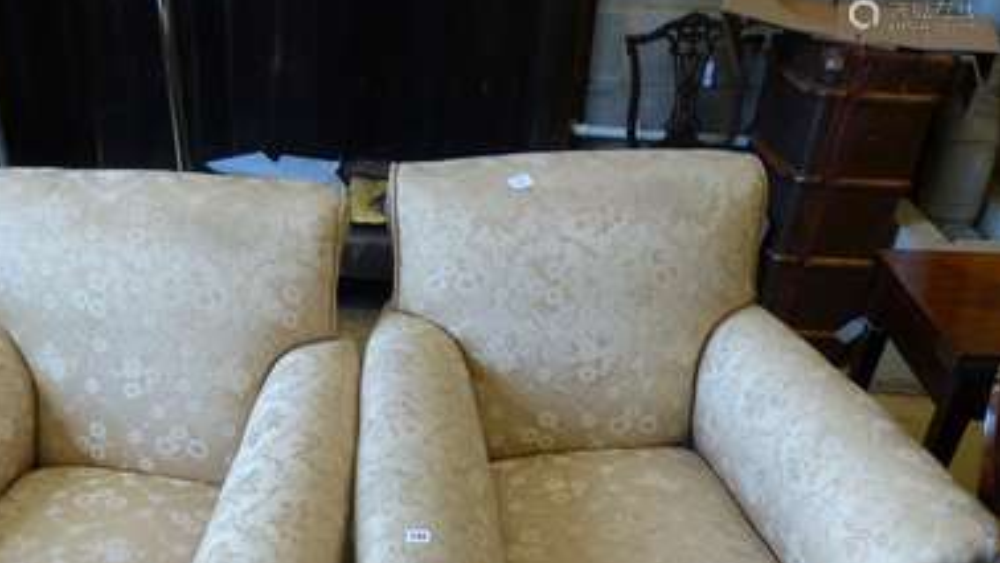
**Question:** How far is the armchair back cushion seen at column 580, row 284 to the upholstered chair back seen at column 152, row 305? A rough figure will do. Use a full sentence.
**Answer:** The real-world distance between the armchair back cushion seen at column 580, row 284 and the upholstered chair back seen at column 152, row 305 is approximately 70 centimeters.

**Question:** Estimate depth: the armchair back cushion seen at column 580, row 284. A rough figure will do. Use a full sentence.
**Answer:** From where the picture was taken, the armchair back cushion seen at column 580, row 284 is about 202 centimeters away.

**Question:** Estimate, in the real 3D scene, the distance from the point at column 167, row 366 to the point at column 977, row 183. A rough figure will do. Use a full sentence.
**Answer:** The distance separating the point at column 167, row 366 and the point at column 977, row 183 is roughly 219 centimeters.

